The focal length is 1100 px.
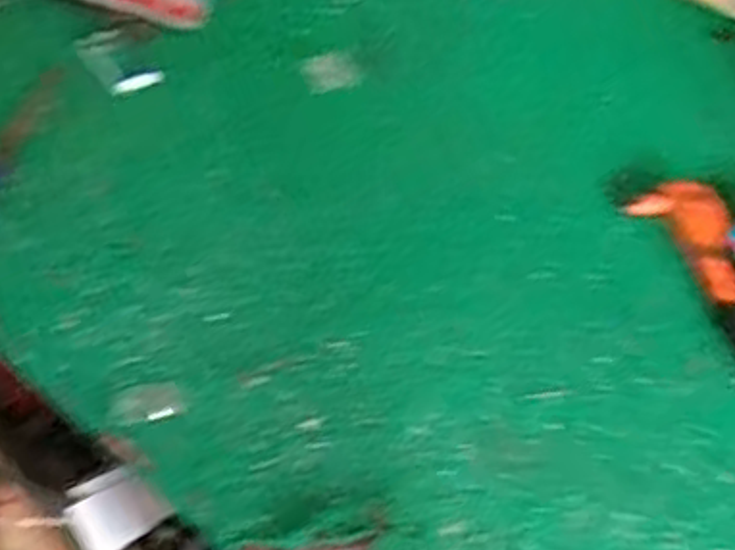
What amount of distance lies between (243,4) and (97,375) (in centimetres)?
48.6

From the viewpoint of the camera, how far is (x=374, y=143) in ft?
3.603

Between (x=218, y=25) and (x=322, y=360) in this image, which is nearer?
(x=322, y=360)

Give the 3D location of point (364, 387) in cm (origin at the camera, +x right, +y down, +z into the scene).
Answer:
(-0.3, 9.2, 88.9)

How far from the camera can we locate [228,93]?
1.114 metres

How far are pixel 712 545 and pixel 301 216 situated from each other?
462 millimetres

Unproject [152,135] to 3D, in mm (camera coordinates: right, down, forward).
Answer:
(-209, -134, 1066)

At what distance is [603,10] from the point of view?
1256 mm

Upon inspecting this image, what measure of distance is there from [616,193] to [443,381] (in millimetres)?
282

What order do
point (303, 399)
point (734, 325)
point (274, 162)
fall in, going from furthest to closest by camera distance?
1. point (274, 162)
2. point (734, 325)
3. point (303, 399)

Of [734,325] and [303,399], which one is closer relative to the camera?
[303,399]

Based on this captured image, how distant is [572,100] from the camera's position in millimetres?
1171

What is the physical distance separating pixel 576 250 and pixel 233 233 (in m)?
0.313

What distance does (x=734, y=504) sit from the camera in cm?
86.4

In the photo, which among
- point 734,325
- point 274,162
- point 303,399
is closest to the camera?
point 303,399

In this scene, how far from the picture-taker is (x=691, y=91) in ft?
3.885

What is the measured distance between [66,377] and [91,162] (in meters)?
0.246

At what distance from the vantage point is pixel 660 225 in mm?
1033

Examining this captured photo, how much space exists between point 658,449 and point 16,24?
0.754 metres

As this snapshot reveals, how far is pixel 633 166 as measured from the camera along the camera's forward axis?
3.527ft

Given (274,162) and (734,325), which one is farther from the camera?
(274,162)

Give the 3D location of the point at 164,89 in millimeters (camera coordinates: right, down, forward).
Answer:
(-203, -184, 1101)

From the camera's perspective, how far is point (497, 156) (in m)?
1.066
